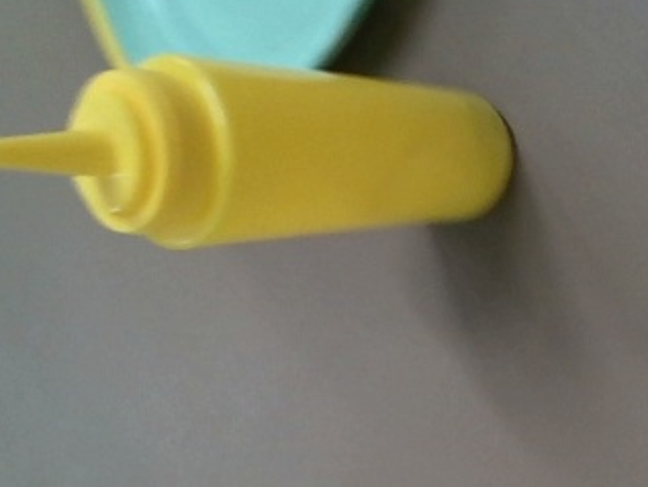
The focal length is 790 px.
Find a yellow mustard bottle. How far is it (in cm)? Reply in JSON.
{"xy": [189, 152], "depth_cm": 17.8}
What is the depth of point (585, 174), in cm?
27.2
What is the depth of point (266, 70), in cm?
20.4
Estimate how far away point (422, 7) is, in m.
0.301
